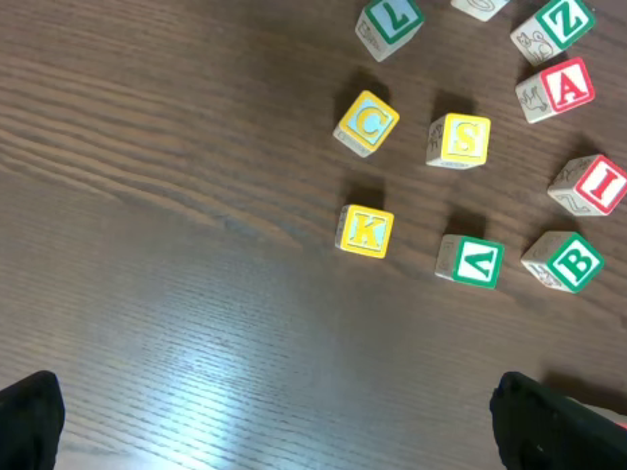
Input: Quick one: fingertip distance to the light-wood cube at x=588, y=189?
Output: Around 28.9 centimetres to the light-wood cube at x=588, y=189.
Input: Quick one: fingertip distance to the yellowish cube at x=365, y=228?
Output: Around 20.4 centimetres to the yellowish cube at x=365, y=228.
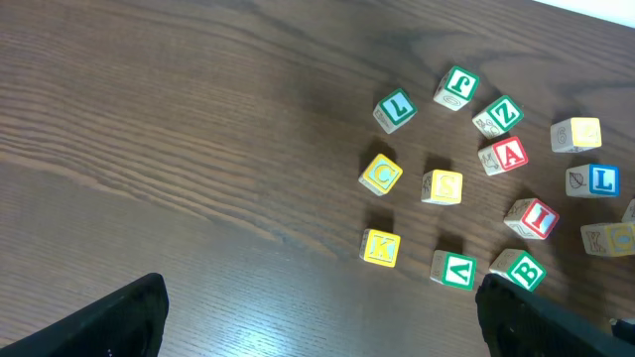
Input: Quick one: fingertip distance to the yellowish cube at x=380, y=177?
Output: Around 22.9 centimetres to the yellowish cube at x=380, y=177.
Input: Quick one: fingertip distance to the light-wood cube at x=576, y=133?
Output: Around 36.0 centimetres to the light-wood cube at x=576, y=133.
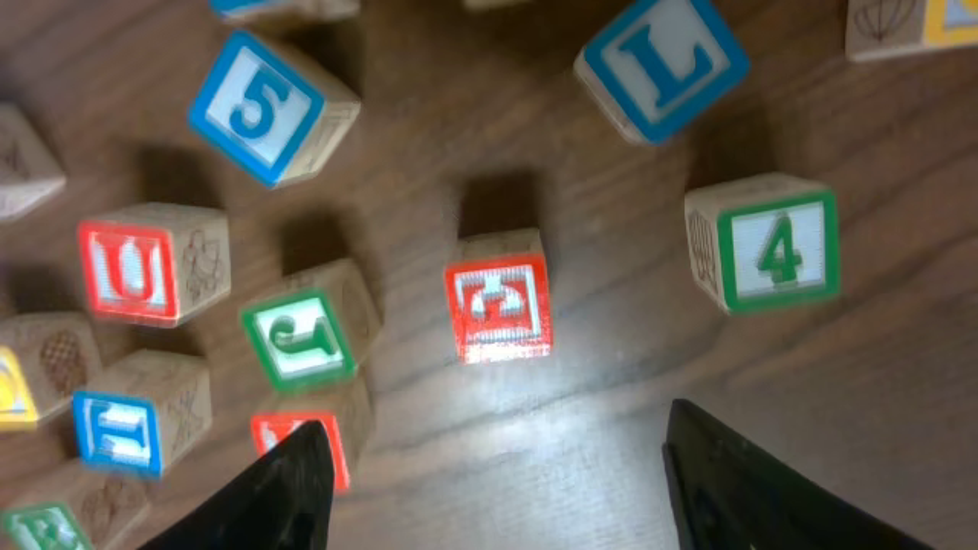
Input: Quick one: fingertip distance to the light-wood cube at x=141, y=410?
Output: Around 13.8 centimetres to the light-wood cube at x=141, y=410.
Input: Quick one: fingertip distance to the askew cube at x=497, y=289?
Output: Around 5.7 centimetres to the askew cube at x=497, y=289.
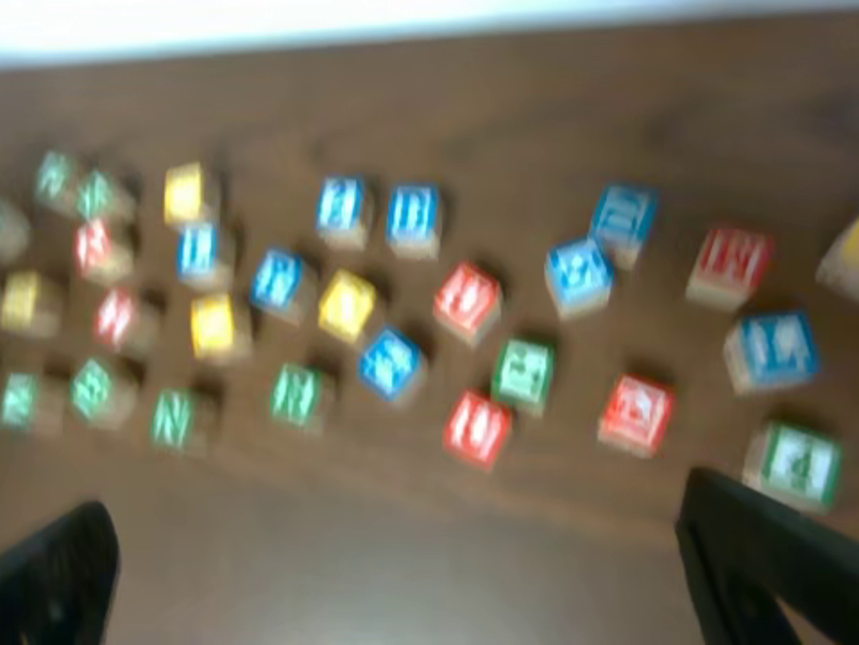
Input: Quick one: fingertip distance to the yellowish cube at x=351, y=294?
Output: Around 28.5 centimetres to the yellowish cube at x=351, y=294.
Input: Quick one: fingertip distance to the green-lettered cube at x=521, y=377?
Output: Around 25.0 centimetres to the green-lettered cube at x=521, y=377.
